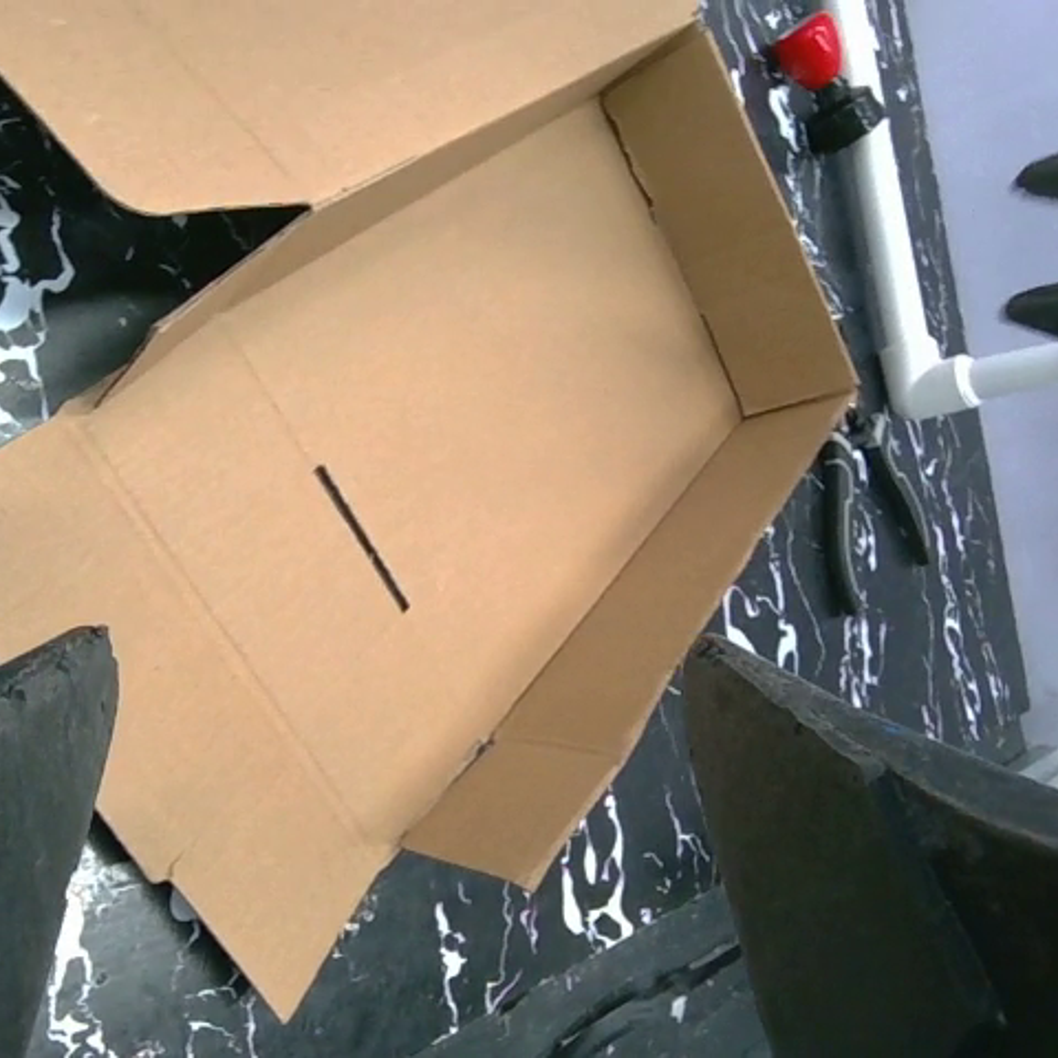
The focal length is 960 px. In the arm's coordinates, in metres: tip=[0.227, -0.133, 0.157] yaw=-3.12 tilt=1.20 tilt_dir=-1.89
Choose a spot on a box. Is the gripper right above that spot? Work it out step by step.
Box: pixel (411, 494)
Spot straight below the gripper: (56, 682)
Error right in the image ~ 0.124 m
Error up in the image ~ 0.071 m
Image right, in the arm's axes = (cos(yaw), sin(yaw)) = (cos(-3.12), sin(-3.12)) = (-1.000, -0.022)
Image up, in the arm's axes = (-sin(yaw), cos(yaw)) = (0.022, -1.000)
Move = error right * image right + error up * image up = 0.124 * (-1.000, -0.022) + 0.071 * (0.022, -1.000) = (-0.122, -0.074) m
New position = tip + move = (0.227, -0.133) + (-0.122, -0.074) = (0.105, -0.207) m
Distance to move = sqrt((-0.122)**2 + (-0.074)**2) = 0.143 m
Lined up (within 0.02 m)? 0.143 >= 0.02, so no
